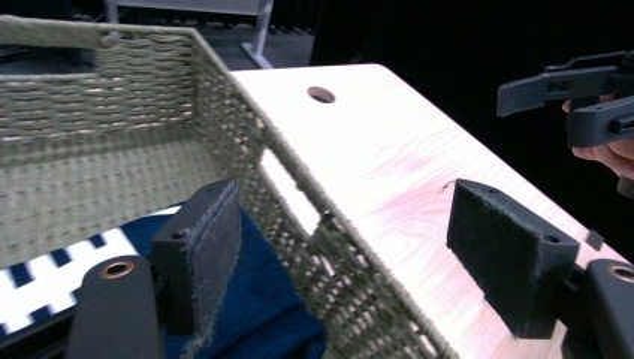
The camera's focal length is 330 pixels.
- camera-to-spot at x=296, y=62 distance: 2131 mm
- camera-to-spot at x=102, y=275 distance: 62 mm
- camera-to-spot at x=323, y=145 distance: 449 mm
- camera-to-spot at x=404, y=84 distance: 685 mm
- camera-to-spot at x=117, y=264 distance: 65 mm
